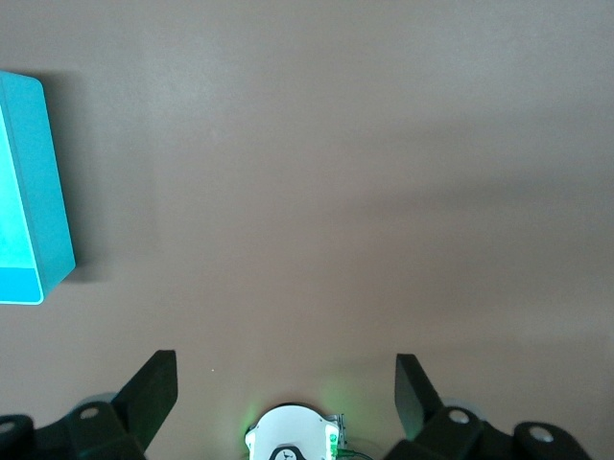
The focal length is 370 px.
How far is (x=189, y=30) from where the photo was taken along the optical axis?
20.28 inches

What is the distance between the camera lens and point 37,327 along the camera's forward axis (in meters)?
0.667

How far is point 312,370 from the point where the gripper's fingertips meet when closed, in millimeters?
575

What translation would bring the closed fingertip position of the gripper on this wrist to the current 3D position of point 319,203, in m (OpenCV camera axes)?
(0.026, -0.111, 0.434)

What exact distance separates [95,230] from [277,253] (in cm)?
30.3

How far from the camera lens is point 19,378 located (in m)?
0.703

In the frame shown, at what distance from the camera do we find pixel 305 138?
1.855ft

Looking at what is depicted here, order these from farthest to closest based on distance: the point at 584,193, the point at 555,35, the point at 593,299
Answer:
1. the point at 593,299
2. the point at 584,193
3. the point at 555,35

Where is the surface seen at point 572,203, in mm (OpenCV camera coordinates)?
(430, -50, 605)

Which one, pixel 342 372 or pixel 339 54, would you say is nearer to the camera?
pixel 339 54

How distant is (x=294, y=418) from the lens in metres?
0.708

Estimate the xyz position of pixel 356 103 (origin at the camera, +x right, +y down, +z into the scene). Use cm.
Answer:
(6.9, -19.3, 55.0)

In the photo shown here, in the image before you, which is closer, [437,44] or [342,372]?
[437,44]

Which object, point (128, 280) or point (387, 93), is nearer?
point (387, 93)

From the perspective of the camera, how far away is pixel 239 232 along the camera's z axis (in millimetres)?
613

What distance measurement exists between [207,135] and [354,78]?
0.768ft

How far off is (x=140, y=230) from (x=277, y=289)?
0.815ft

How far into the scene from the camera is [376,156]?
22.66 inches

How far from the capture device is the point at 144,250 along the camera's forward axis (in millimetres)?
621

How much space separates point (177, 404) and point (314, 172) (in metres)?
0.532

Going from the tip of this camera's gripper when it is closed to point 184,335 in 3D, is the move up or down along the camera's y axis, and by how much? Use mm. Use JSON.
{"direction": "down", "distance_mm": 124}

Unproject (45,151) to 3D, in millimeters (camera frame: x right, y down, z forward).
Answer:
(-388, -121, 541)

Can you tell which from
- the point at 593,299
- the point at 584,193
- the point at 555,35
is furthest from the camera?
the point at 593,299

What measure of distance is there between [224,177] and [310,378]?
1.343 ft

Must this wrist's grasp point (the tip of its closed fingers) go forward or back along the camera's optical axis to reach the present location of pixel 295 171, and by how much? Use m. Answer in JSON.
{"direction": "forward", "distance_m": 0.417}

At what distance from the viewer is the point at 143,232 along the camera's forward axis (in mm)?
611

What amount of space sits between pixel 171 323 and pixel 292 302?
0.730 feet
